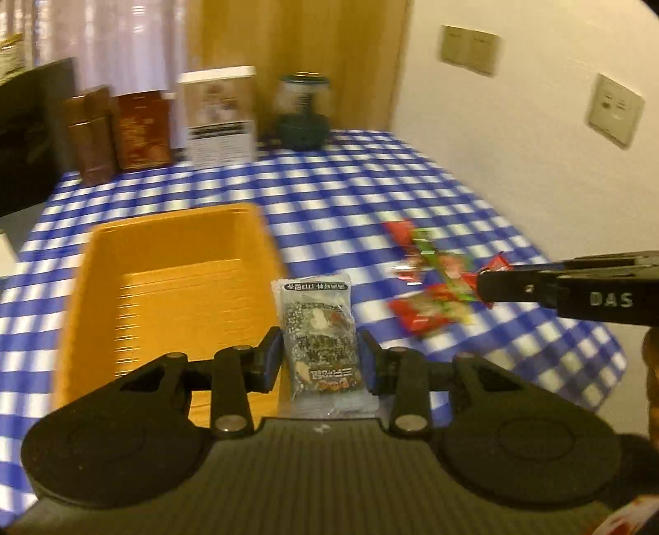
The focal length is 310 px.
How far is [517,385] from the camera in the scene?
0.069 metres

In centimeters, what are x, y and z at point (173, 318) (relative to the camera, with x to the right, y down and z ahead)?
(-15.7, 6.0, 29.7)

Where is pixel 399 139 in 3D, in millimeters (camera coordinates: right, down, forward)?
(210, -327, 757)

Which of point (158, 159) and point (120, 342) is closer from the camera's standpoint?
point (120, 342)

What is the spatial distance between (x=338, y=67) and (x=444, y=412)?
72.2cm

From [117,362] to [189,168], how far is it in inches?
16.69

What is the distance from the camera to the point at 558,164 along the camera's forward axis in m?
0.372

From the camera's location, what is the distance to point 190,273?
13.72 inches

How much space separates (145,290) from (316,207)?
280 mm

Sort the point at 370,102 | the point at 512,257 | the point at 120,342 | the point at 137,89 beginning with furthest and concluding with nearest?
the point at 137,89, the point at 370,102, the point at 512,257, the point at 120,342

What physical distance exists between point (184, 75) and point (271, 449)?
617mm

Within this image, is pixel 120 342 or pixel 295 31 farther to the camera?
pixel 295 31

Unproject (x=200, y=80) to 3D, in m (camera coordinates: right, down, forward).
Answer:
(-0.210, -0.317, 0.439)

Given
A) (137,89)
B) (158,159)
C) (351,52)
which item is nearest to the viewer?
(158,159)

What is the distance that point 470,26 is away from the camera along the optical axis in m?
0.431

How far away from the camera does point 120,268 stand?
319mm

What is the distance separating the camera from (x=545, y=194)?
0.411 metres

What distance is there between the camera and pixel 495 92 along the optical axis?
1.470 ft

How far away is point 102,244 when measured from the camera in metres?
0.292

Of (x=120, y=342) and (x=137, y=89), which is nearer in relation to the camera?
(x=120, y=342)

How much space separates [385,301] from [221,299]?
183 mm

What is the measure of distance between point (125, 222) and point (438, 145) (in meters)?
0.643

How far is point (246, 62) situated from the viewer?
552 millimetres
